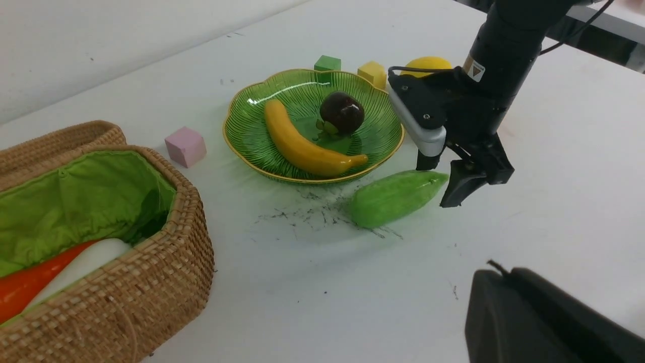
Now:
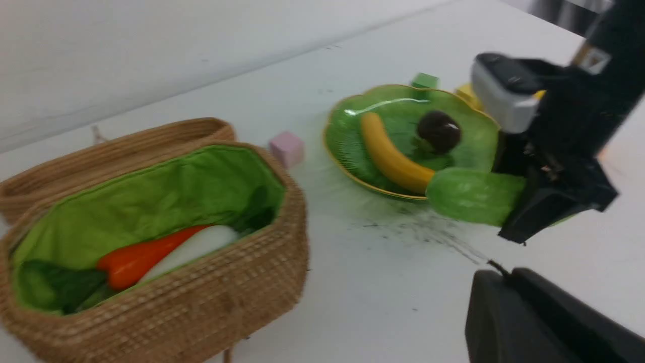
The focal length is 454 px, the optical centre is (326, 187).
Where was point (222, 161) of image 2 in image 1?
[106, 168]
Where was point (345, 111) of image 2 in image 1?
[248, 100]
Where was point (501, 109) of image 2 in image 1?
moved
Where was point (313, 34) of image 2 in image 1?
[208, 21]
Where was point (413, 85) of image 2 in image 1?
[316, 69]
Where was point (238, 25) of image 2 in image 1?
[122, 17]
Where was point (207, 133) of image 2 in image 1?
[94, 138]
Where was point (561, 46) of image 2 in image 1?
[457, 18]
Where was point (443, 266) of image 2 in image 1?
[355, 248]
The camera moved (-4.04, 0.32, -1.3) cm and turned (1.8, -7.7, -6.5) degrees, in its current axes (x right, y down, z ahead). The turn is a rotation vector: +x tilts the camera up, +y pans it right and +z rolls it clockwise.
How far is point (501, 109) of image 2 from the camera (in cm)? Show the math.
Match in image 1: it moved, so can't triangulate
Depth by eye ≈ 32.8 cm
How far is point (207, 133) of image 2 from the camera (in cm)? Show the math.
Match in image 1: (94, 138)
Lens distortion: small
Corrected for the turn = (94, 138) rotated by (-1.8, 7.7, 6.5) degrees = (173, 134)
Shift in x = 173 − 207 = -34 px
Pixels from centre = 173 − 326 = -153 px
Depth = (focal length × move right − pixels from centre × move ahead) / shift = (454 × (-4.04) − (-153) × (-1.3)) / (-34) = (-1834.16 − 198.9) / (-34) = -2033.06 / (-34) = 59.8 cm
